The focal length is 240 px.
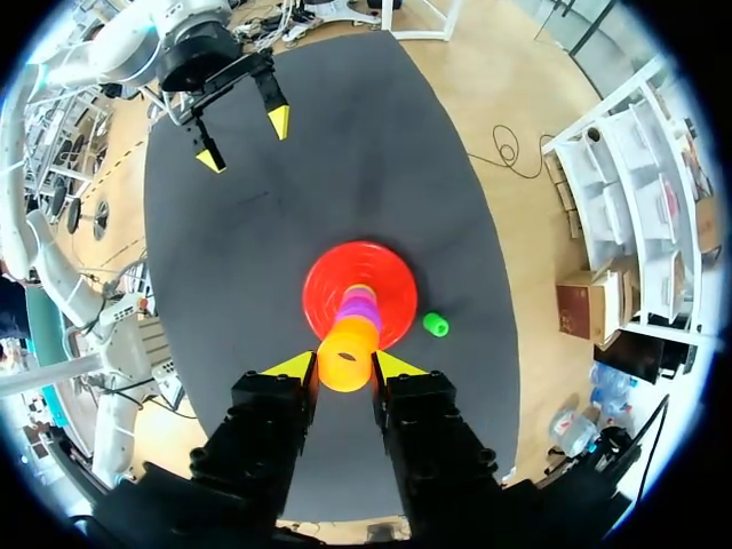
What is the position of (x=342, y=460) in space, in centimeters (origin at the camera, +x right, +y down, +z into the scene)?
(-2.0, 38.7, 37.0)

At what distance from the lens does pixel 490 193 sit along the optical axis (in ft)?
3.421

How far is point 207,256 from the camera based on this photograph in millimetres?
387

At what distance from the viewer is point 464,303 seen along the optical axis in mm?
355

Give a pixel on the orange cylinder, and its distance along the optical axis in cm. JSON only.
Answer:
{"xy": [348, 355], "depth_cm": 10.8}

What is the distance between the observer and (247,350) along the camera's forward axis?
0.382 m

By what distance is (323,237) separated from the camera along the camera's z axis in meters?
0.371

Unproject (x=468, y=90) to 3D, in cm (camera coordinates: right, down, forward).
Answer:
(69.4, -106.1, 104.2)

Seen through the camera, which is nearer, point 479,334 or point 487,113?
point 479,334

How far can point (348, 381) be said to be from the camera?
0.106 m

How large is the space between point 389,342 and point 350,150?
31.1 centimetres

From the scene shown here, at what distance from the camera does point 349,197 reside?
36.8cm

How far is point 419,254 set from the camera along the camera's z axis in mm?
360

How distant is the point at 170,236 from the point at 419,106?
547 millimetres

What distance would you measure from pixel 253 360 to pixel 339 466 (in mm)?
283

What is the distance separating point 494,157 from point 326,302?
123.5 cm

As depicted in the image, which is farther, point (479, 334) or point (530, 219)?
point (530, 219)

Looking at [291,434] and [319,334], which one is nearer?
[291,434]
